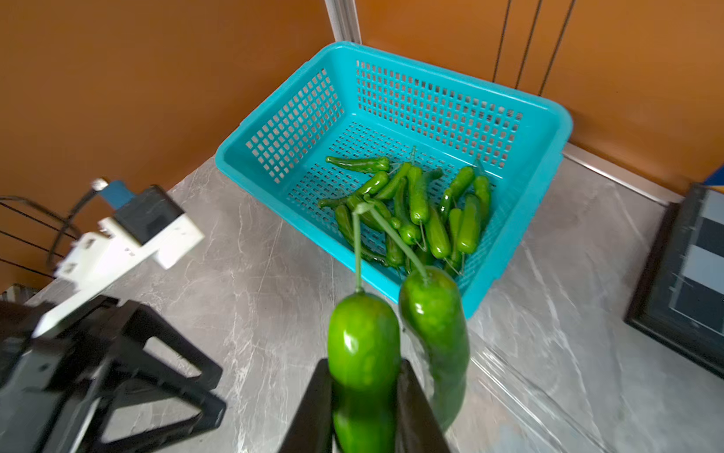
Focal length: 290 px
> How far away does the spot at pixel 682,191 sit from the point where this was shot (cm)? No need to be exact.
~36cm
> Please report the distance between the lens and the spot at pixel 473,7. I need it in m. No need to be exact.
~0.40m
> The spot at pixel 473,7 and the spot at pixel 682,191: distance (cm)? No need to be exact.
~35cm
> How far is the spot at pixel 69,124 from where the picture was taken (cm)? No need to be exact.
~41cm
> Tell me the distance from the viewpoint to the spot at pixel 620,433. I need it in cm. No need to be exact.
~27cm
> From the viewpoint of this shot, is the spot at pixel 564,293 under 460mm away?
Yes
